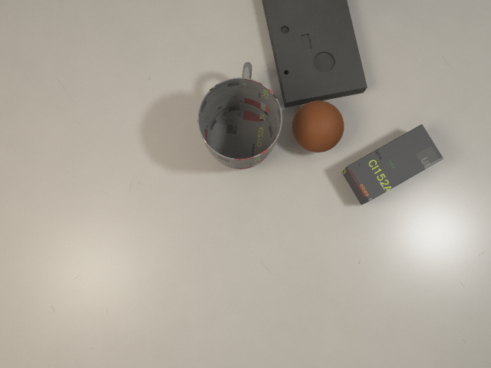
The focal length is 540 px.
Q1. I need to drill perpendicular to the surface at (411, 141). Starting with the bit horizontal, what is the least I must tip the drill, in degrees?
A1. about 90 degrees

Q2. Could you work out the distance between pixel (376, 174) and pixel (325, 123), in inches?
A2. about 4 in

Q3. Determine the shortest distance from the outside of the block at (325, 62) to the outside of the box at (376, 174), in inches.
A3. about 3 in

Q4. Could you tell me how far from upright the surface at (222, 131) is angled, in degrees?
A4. about 90 degrees

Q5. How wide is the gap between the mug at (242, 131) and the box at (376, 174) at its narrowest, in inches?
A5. about 4 in

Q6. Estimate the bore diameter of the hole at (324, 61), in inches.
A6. about 1 in

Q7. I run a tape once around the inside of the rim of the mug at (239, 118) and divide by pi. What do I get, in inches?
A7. about 4 in

